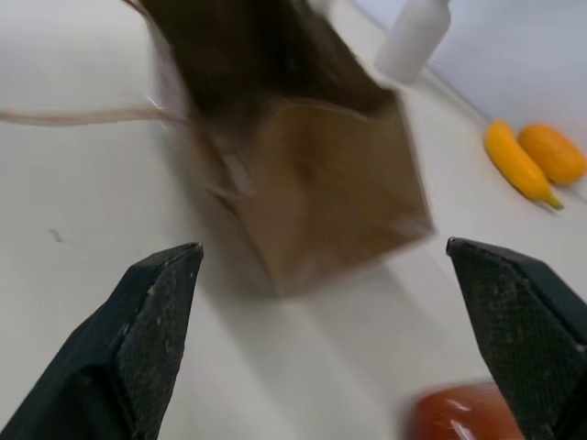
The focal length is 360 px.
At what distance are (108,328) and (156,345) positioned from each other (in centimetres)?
1.2

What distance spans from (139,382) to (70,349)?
0.043 feet

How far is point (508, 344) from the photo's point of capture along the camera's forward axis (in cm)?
7.6

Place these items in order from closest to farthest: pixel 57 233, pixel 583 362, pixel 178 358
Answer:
pixel 583 362, pixel 178 358, pixel 57 233

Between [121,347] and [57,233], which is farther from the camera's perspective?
[57,233]

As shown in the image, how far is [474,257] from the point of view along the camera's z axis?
8.9cm

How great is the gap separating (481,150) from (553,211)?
0.124 metres

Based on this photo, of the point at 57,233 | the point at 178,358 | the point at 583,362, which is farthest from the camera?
the point at 57,233

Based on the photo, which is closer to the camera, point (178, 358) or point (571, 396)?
point (571, 396)

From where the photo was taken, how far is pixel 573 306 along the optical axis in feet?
0.212

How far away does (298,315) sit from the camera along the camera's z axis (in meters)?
0.217

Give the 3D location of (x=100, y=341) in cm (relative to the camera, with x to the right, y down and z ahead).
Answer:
(-3.1, 2.0, 5.9)

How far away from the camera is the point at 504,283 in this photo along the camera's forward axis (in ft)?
0.252

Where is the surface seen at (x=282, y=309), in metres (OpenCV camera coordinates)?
(-0.004, 0.054, 0.215)

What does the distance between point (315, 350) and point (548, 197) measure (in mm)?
435

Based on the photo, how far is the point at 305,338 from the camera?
208 mm

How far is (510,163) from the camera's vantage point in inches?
19.11

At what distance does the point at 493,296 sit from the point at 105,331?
80mm

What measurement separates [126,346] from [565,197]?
0.632 metres

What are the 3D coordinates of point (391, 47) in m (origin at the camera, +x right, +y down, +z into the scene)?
(0.156, -0.263, 0.547)

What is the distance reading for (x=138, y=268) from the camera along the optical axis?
0.077m

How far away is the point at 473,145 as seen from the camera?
0.526 m
